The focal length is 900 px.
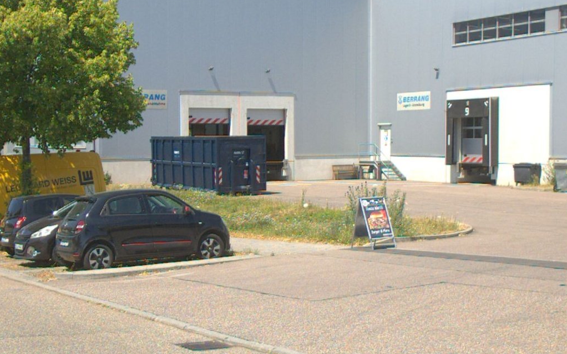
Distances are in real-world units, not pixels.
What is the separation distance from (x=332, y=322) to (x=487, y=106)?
39211mm

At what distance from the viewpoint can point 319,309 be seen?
11.5m

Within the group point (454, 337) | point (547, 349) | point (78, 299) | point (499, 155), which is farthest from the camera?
point (499, 155)

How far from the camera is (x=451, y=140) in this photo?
166ft

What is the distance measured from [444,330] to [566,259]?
6.35 metres

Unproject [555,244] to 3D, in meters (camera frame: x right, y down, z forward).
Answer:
(5.54, 1.33, 18.54)

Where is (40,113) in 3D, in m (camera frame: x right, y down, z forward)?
(-6.49, -1.62, 23.72)

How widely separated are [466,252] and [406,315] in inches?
262

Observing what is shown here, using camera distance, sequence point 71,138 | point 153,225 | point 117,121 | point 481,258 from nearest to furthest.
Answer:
point 481,258
point 153,225
point 71,138
point 117,121

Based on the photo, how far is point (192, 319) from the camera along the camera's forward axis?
11081 mm

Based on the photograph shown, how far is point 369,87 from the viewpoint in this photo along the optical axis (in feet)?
188

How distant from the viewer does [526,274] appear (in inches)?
533

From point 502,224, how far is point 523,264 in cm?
1039

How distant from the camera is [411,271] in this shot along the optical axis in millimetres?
14667

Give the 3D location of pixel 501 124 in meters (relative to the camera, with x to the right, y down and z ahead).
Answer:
(11.52, -2.64, 48.00)

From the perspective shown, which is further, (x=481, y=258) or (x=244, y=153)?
(x=244, y=153)

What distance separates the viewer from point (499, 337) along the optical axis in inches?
354

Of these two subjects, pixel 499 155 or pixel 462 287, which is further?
pixel 499 155

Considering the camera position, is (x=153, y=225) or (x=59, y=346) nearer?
(x=59, y=346)

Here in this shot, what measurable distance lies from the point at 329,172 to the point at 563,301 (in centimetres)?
4484

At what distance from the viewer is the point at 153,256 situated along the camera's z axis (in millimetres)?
18156

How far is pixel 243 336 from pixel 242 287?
430cm

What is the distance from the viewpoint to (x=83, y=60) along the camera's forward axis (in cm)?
2292
